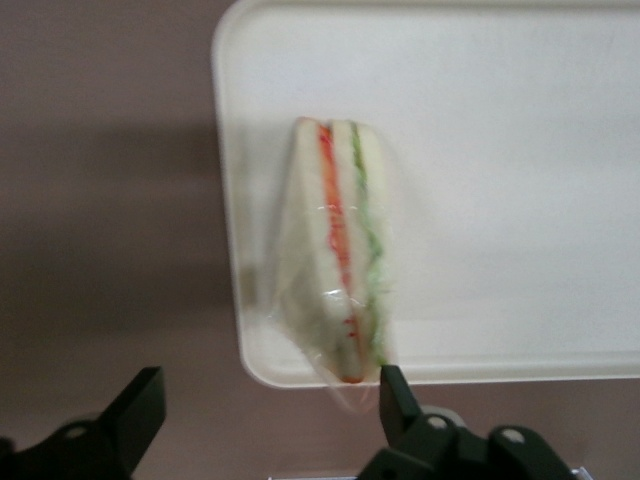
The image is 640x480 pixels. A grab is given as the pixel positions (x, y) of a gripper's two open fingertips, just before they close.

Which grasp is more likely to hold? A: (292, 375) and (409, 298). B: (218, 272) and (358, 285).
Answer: A

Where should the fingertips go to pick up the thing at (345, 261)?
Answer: [[276, 298], [407, 326]]

